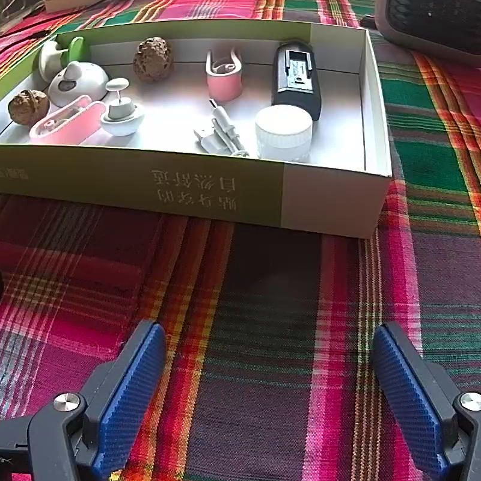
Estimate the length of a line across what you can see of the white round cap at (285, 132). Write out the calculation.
Physical size ≈ 2.6 cm
Endpoints: (255, 132), (312, 132)
Apparent size = 312 − 255 = 57 px
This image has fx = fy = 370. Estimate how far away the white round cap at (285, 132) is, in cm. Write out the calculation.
Distance = focal length × physical size / apparent size = 370 × 2.6 / 57 = 16.9 cm
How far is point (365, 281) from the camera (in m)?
0.137
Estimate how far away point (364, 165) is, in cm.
17.4
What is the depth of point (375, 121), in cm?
15.9
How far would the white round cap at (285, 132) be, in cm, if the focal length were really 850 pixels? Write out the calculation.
Distance = focal length × physical size / apparent size = 850 × 2.6 / 57 = 38.8 cm
